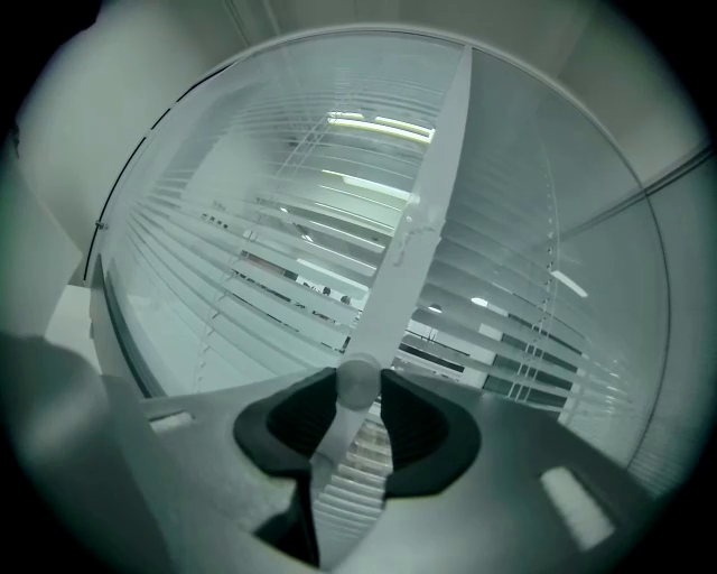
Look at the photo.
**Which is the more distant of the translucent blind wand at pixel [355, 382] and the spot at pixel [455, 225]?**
the spot at pixel [455, 225]

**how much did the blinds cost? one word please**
unknown

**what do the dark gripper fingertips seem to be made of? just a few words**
black rubber or plastic

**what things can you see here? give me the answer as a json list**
["window blinds", "blind cords", "pale upright bar", "small round pale end piece", "black gripper fingers", "ceiling lights", "wall"]

